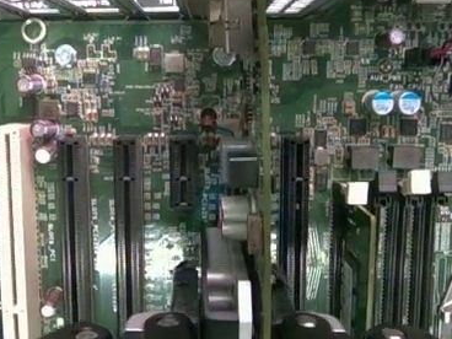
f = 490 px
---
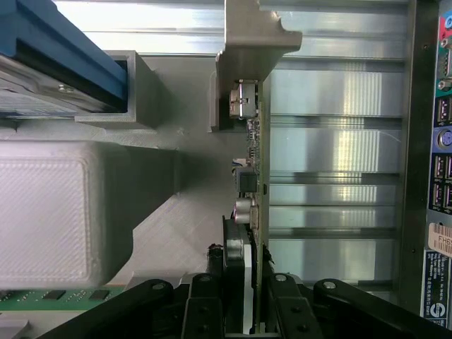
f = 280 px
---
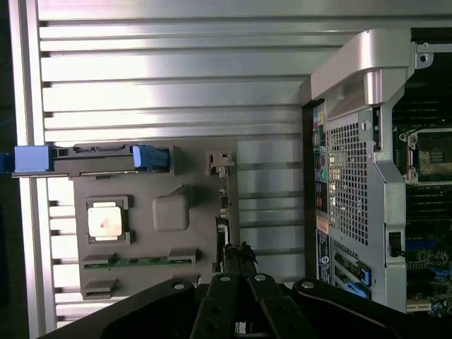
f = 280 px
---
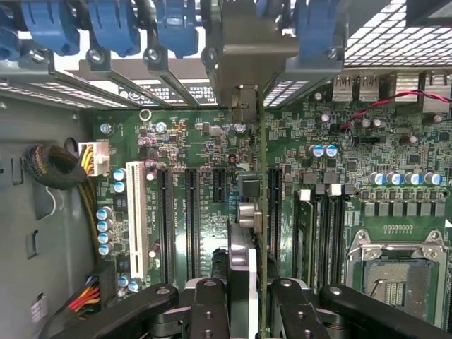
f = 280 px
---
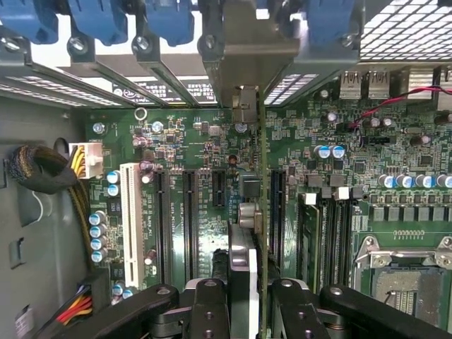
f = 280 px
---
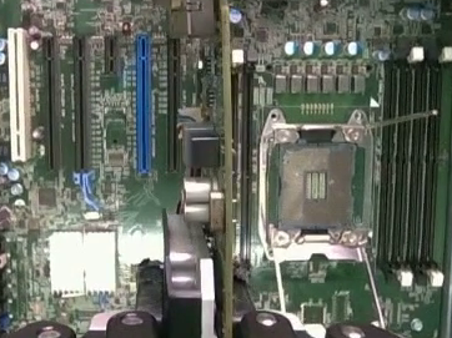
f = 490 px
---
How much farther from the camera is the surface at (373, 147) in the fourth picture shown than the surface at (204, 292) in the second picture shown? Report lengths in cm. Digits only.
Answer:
10.9
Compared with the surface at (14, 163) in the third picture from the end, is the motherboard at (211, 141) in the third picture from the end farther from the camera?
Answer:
yes
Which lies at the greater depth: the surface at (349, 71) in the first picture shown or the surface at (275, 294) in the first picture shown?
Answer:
surface at (349, 71) in the first picture shown
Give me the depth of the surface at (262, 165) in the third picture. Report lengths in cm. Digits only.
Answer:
38.1
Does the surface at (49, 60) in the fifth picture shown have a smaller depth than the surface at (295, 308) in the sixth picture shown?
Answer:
yes
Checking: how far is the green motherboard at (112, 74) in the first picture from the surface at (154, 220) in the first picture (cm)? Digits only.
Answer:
5.7
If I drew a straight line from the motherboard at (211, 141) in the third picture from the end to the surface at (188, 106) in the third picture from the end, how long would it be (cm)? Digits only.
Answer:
3.0
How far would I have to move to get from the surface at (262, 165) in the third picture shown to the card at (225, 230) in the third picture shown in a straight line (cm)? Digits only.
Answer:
11.7
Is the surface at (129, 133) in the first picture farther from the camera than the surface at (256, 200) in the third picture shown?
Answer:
no
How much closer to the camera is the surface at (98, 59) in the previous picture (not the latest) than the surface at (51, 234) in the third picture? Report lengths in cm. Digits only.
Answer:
28.7
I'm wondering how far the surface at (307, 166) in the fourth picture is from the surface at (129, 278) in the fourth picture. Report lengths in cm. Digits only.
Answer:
15.9
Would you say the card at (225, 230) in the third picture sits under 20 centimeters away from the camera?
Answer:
no
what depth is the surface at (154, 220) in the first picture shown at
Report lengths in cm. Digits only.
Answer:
18.3
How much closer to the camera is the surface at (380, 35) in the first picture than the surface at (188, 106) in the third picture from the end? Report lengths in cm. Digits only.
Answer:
2.8
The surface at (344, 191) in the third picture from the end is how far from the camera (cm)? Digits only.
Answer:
19.0
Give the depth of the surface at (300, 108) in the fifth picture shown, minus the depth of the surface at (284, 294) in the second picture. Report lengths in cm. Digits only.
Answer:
9.6
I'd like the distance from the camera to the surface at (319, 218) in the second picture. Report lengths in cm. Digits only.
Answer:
19.8
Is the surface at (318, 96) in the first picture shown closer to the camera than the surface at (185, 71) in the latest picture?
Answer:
yes
